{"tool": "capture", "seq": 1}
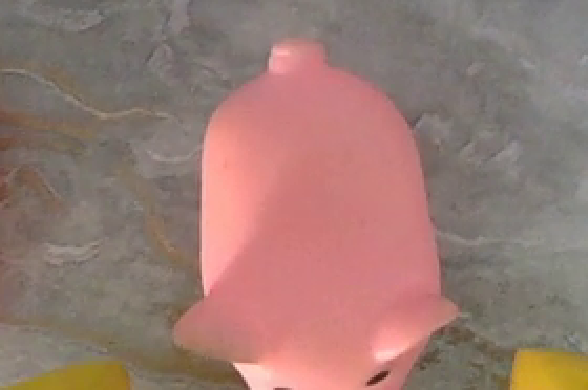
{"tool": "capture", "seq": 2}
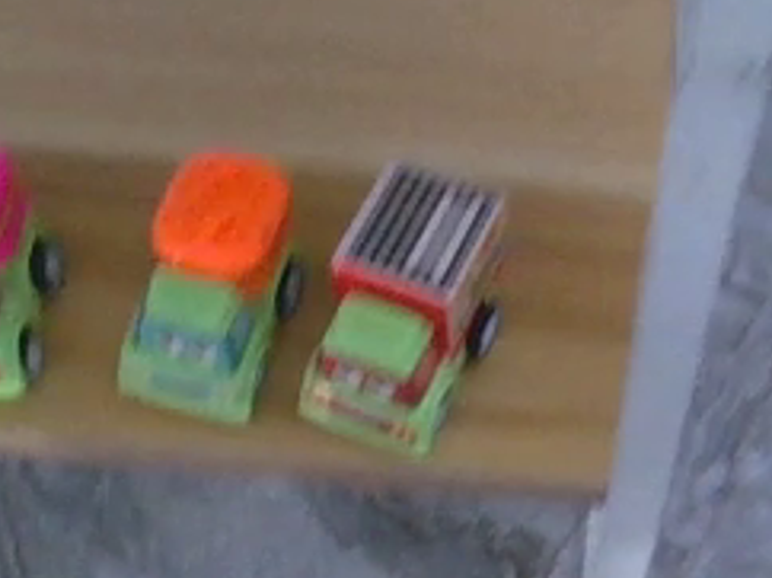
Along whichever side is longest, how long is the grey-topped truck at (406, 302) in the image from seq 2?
Estimated 55 millimetres.
